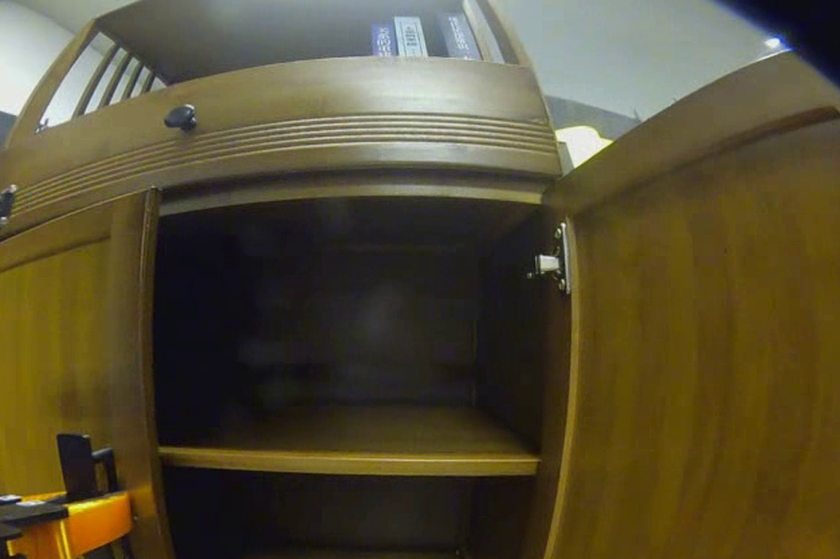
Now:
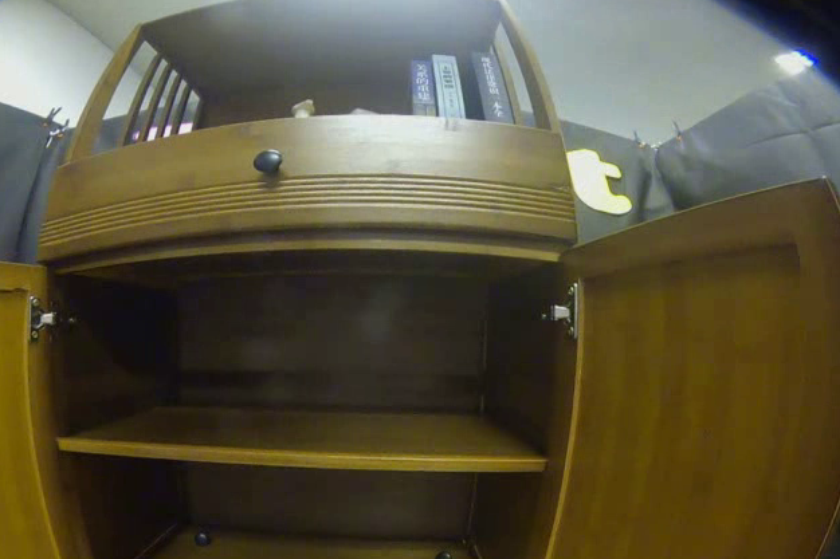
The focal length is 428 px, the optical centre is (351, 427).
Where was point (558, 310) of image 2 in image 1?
[545, 261]
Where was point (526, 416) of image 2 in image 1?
[518, 404]
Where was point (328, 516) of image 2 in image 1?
[306, 523]
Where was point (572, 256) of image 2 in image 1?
[556, 194]
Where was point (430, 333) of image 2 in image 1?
[413, 315]
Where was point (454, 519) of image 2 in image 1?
[447, 534]
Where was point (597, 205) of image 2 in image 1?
hidden
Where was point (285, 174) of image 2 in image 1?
[208, 128]
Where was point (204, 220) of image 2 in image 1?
[122, 185]
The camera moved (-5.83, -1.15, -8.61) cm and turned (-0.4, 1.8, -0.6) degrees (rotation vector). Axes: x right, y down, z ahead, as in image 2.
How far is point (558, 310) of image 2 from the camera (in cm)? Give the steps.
In image 1: (545, 261)
Lens distortion: too large to triangulate
Depth by eye: about 34.9 cm
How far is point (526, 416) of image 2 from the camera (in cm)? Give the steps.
In image 1: (518, 404)
Lens distortion: too large to triangulate
Depth by eye: about 48.7 cm
